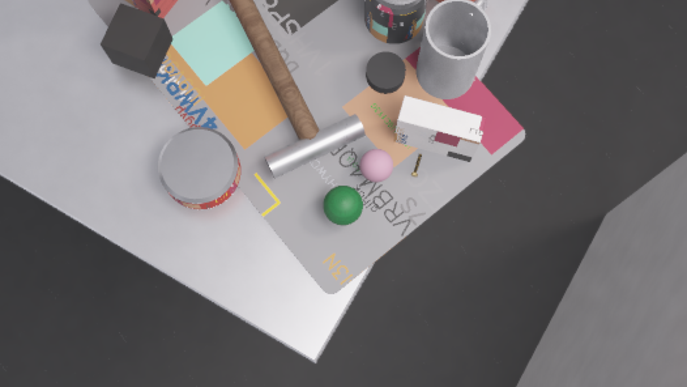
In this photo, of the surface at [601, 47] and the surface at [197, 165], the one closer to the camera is the surface at [197, 165].
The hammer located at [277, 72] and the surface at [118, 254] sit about 99.4 cm from each other.
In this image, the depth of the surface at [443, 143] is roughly 91.7 cm.
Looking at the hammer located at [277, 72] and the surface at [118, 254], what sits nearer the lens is the hammer located at [277, 72].
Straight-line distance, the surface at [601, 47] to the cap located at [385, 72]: 113.5 cm.
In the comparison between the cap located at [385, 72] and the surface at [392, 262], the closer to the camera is the cap located at [385, 72].
